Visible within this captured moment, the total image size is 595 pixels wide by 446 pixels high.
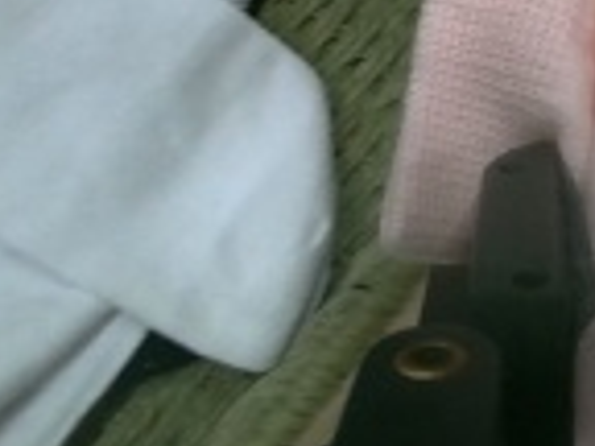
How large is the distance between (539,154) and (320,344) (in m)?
0.070

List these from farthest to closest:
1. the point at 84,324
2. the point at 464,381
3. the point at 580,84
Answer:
the point at 84,324
the point at 580,84
the point at 464,381

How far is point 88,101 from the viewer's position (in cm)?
24.3

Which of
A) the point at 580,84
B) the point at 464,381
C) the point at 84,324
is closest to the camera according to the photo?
the point at 464,381

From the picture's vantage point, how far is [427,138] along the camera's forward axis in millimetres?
101

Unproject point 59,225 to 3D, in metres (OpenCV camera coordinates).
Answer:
(-0.056, 0.000, 0.243)

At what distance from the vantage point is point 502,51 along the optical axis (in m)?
0.096

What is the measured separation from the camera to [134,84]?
0.245m

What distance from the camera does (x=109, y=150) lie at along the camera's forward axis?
245 mm

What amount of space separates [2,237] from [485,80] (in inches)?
6.72

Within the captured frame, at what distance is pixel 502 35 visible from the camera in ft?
0.312

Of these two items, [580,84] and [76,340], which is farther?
[76,340]

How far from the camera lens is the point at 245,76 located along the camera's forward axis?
255mm

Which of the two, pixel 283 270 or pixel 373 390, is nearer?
pixel 373 390

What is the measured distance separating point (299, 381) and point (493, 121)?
70mm

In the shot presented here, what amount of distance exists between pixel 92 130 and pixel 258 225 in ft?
0.154

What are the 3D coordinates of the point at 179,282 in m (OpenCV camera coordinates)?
(-0.028, 0.015, 0.243)

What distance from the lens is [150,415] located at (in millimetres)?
259

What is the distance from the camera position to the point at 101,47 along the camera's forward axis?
9.55 inches

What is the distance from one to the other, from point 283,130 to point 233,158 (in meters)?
0.015

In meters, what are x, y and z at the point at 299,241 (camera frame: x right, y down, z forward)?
(0.002, 0.005, 0.246)

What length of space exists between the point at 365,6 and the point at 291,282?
8.9 cm

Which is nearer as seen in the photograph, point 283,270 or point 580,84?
point 580,84
